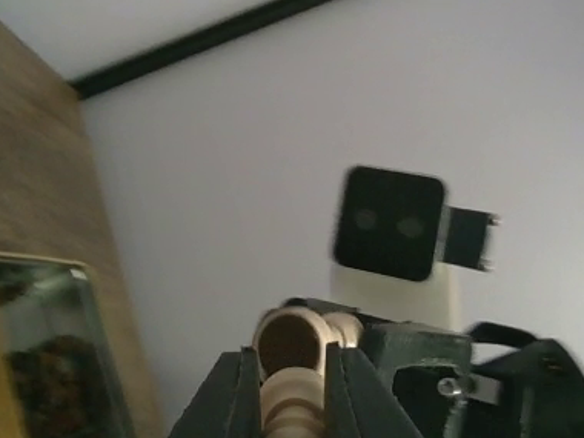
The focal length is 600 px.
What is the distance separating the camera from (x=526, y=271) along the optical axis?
828 millimetres

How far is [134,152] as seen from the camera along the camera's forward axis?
0.939 metres

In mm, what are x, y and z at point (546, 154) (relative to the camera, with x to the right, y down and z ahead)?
(366, -93, 861)

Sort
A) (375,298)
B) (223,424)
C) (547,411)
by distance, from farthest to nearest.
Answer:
(547,411), (375,298), (223,424)

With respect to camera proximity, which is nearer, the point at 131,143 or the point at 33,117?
the point at 33,117

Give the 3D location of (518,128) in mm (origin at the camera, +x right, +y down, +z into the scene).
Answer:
(332, -133, 874)

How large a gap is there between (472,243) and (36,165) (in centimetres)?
58.6

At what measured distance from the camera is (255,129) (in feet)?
3.034

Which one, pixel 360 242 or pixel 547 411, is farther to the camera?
pixel 547 411

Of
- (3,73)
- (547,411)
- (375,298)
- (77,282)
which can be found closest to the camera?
(375,298)

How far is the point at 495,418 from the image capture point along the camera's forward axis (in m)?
0.217

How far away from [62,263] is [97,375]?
0.376 feet

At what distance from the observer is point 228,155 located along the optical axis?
920 millimetres

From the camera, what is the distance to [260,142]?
91.8 centimetres

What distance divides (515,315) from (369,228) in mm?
651

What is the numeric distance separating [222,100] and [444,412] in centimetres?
80.5

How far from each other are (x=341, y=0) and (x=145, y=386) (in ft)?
2.139

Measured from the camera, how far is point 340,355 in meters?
0.088

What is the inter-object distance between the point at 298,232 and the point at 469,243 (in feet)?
2.123

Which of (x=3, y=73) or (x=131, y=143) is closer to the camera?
(x=3, y=73)

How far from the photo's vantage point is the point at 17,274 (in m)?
0.508

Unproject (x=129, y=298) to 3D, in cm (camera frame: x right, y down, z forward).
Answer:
(-22.0, 10.7, 82.8)

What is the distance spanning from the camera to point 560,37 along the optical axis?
35.34 inches
